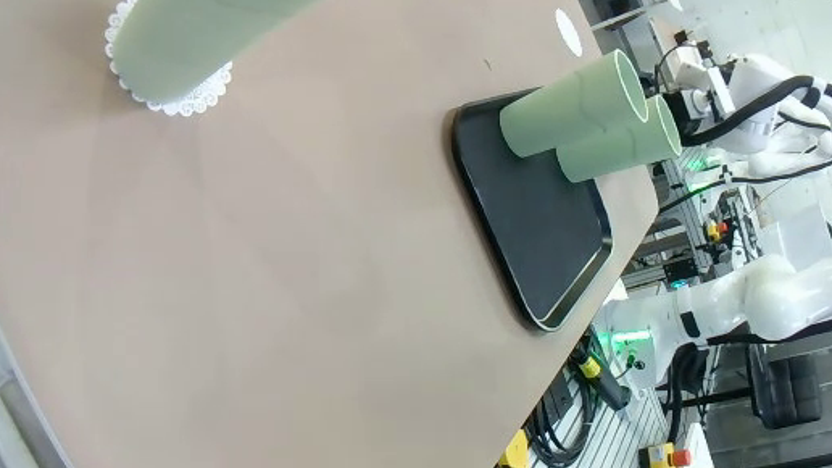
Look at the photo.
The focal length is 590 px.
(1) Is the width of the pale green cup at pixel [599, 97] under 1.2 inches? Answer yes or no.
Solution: no
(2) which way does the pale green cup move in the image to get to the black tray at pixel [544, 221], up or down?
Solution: down
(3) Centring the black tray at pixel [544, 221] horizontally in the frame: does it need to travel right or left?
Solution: left
